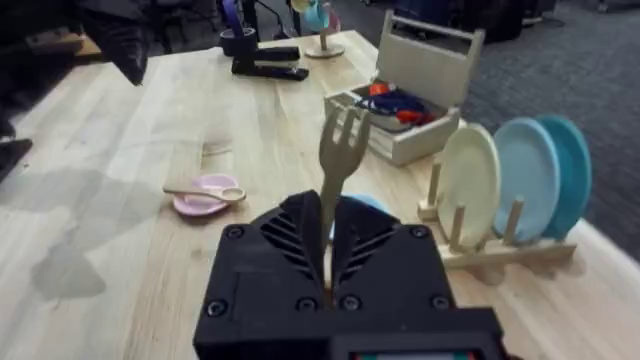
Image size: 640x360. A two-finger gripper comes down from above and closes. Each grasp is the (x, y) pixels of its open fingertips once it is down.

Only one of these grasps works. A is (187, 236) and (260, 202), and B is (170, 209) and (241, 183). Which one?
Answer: B

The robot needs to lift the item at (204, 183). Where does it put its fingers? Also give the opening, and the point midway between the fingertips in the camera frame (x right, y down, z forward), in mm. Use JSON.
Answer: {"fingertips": [[171, 210], [243, 187]], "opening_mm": 90, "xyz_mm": [-144, 30, 453]}

